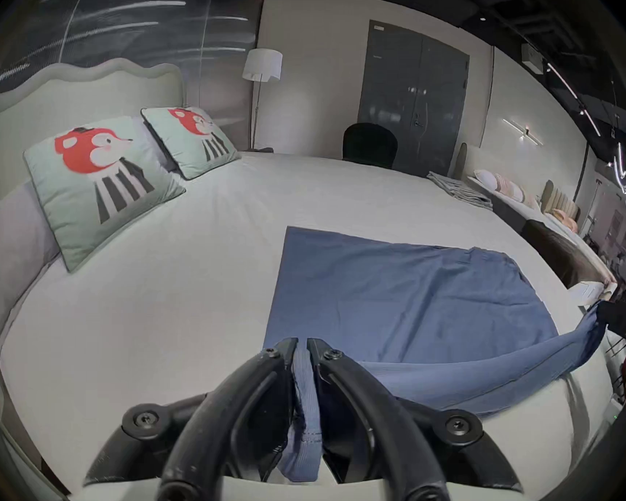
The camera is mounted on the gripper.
Operator: Camera distance of point (229,387)?
A: 2.4 inches
B: 5.2 inches
C: 11.3 inches
Robot: A
Operator: Check whether the distance from the camera to point (383,307) is below 20 inches.
A: Yes
B: No
Robot: A
Operator: In terms of distance to the camera, which is greater: point (459,325) or point (478,177)?
A: point (459,325)
B: point (478,177)
Robot: B
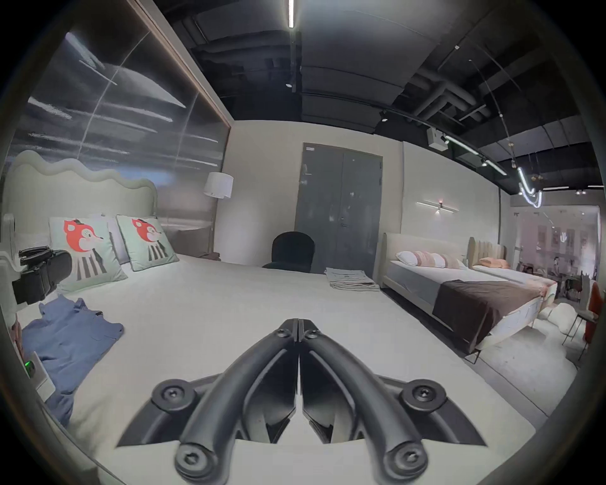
Operator: Camera distance of point (342,207)?
A: 112.1 inches
B: 240.4 inches
Robot: A
Operator: Check whether the distance from the camera to point (232,172) is below 180 inches.
A: No
B: Yes
Robot: B
Operator: In terms of distance to the camera, which is greater: point (351,173) or point (216,196)?
A: point (351,173)
B: point (216,196)
Robot: A
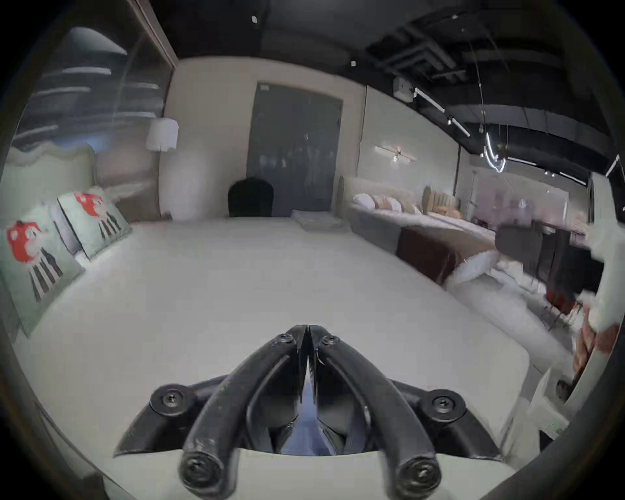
Operator: Camera distance of point (298,125)?
A: 54.7 inches
B: 94.6 inches
Robot: B
Operator: Check whether the distance from the camera to point (367,191) is below 56 inches.
A: No
B: Yes
Robot: A
Operator: In terms of distance to the camera, which is greater: point (369,123) or point (151,218)?
A: point (151,218)
B: point (369,123)
Robot: B
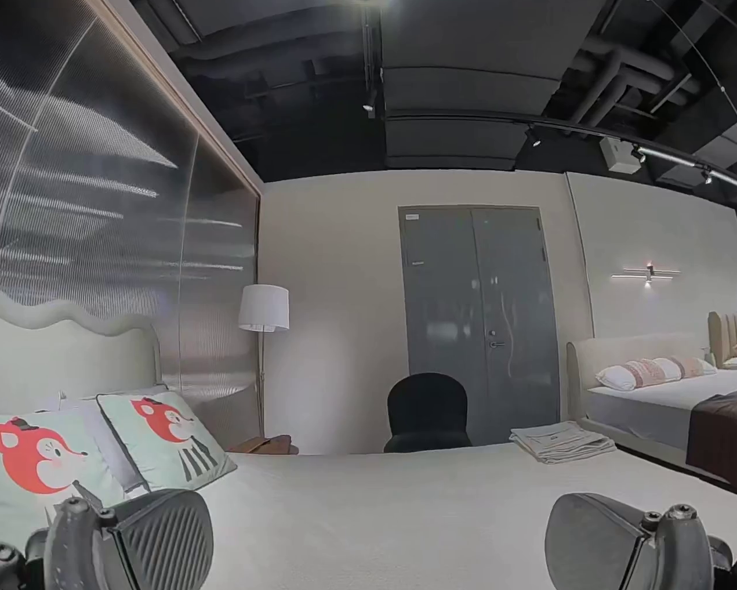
Operator: Camera distance of point (358,197)?
A: 197.4 inches
B: 122.7 inches
Robot: B
Operator: Check whether the distance from the camera to point (455,391) is below 40 inches.
A: Yes
B: No
Robot: B
Operator: In terms of distance to the camera, which is greater: point (492,304) or point (519,442)?
A: point (492,304)
B: point (519,442)
Robot: A
